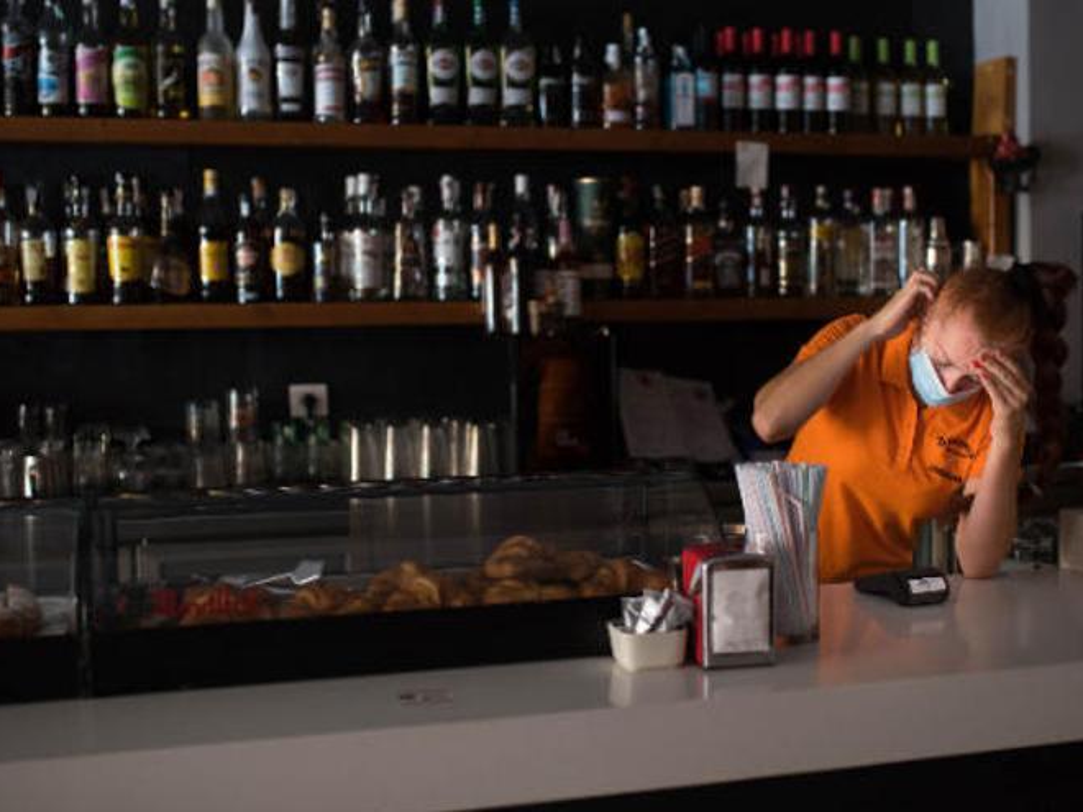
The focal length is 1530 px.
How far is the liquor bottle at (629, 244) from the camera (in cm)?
380.5
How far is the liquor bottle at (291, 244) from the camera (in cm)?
354.9
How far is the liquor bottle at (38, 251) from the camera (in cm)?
339.6
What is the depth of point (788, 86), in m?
3.945
